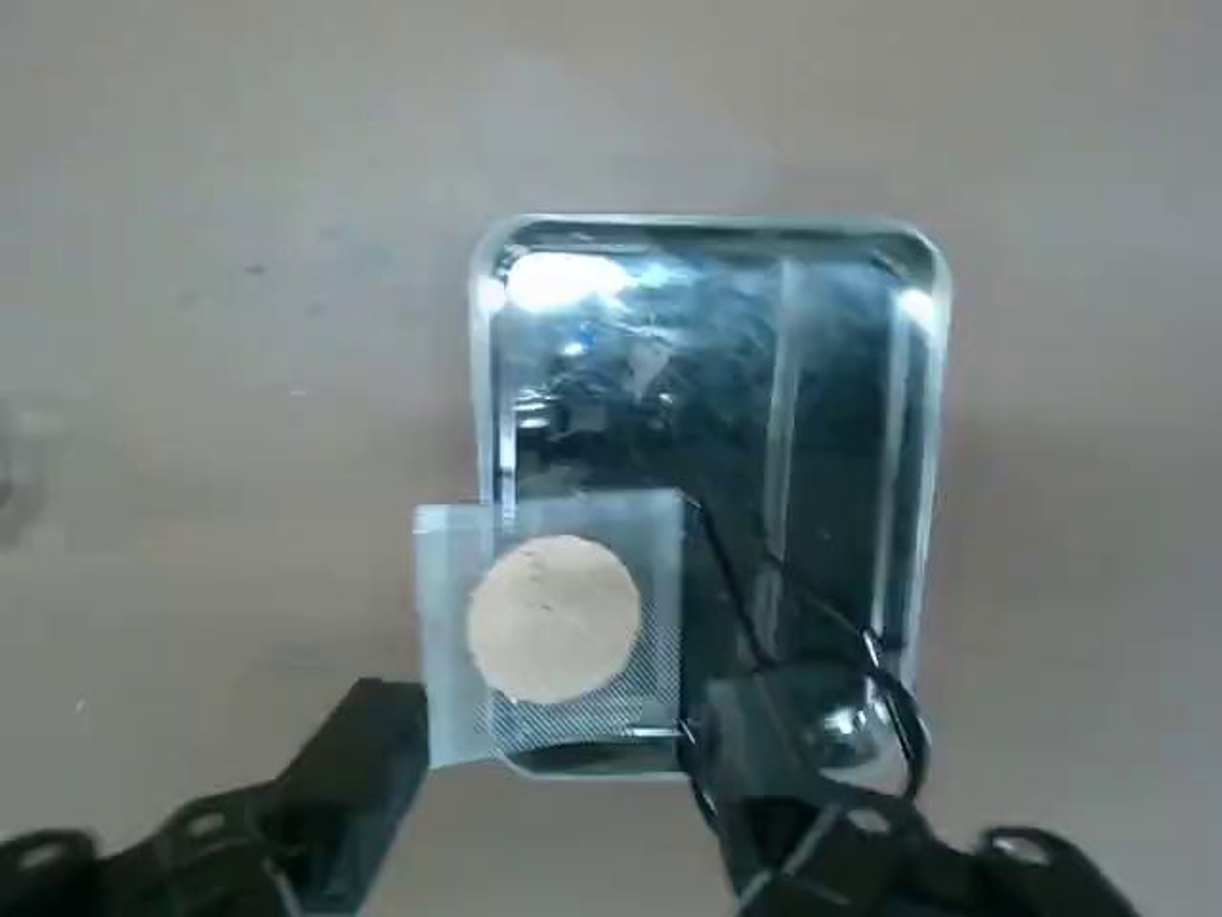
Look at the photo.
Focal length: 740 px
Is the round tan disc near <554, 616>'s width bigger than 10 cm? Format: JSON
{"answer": false}
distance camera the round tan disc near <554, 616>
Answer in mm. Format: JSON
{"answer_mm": 346}
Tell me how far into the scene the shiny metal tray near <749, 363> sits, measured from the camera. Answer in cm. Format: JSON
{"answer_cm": 34.3}
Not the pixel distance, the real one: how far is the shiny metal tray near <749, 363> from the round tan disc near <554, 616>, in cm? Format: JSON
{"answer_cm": 14.8}
